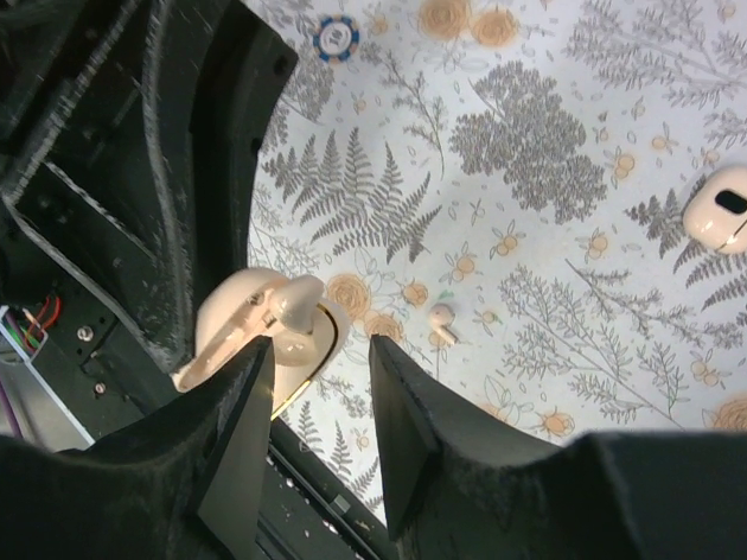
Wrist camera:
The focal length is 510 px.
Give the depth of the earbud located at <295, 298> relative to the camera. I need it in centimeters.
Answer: 15.9 centimeters
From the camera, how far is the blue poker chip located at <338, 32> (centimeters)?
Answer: 42.9 centimeters
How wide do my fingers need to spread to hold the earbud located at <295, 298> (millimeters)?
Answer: 15 millimeters
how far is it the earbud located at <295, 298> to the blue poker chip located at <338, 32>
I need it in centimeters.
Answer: 34.5 centimeters
